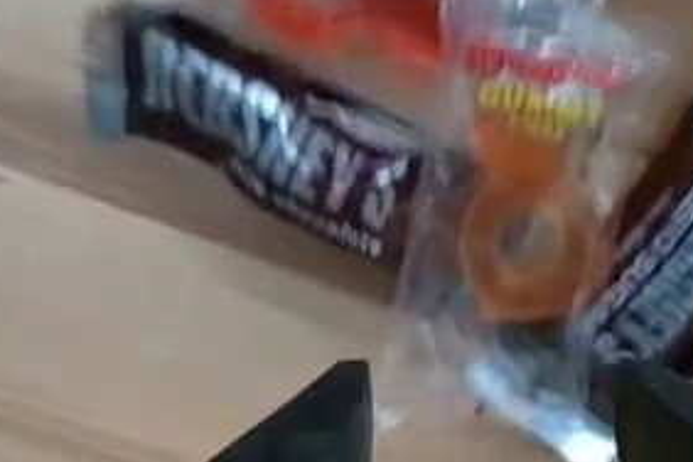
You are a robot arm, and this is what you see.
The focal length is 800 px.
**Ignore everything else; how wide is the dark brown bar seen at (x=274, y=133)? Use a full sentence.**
Side to side, the width of the dark brown bar seen at (x=274, y=133) is about 2.3 cm.

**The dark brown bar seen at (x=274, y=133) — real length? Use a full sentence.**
From one end to the other, the dark brown bar seen at (x=274, y=133) is roughly 7.0 cm.

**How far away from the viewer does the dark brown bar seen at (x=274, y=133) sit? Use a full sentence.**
The picture puts the dark brown bar seen at (x=274, y=133) at a depth of 14.5 cm.

